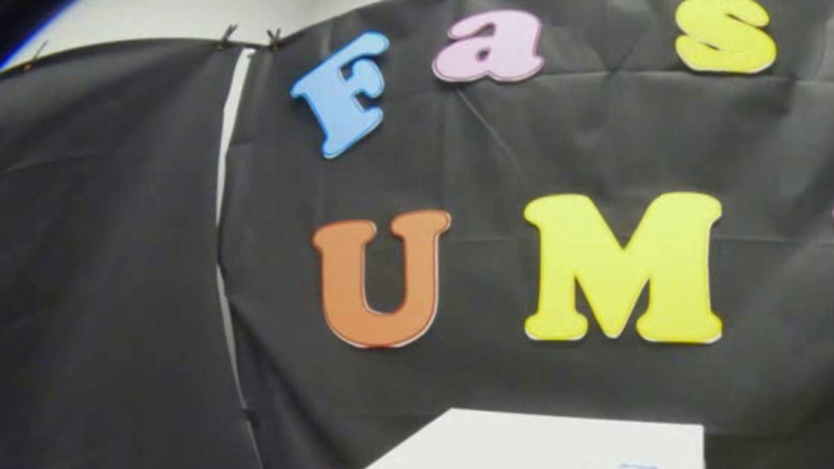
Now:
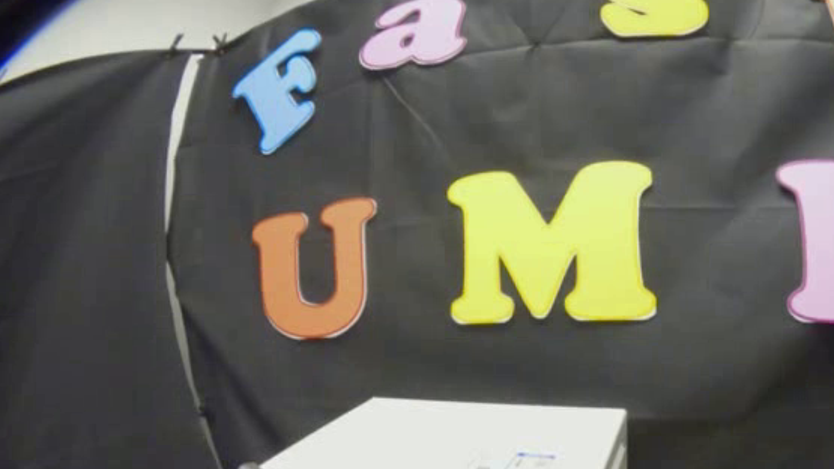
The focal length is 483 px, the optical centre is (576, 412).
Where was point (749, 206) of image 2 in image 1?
[808, 241]
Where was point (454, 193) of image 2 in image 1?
[531, 212]
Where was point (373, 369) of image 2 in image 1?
[437, 378]
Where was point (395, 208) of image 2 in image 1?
[469, 222]
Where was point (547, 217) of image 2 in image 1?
[622, 241]
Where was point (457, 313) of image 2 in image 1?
[531, 329]
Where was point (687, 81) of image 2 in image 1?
[755, 119]
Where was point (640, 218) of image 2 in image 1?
[710, 248]
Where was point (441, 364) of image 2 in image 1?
[506, 376]
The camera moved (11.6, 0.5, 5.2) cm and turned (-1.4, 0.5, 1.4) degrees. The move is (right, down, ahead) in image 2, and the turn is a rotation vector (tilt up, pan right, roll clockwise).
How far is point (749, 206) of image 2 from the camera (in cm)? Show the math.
In image 1: (808, 241)
Lens distortion: too large to triangulate
Depth by eye ≈ 65.8 cm
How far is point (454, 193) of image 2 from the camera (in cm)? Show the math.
In image 1: (531, 212)
Lens distortion: too large to triangulate
Depth by eye ≈ 76.5 cm
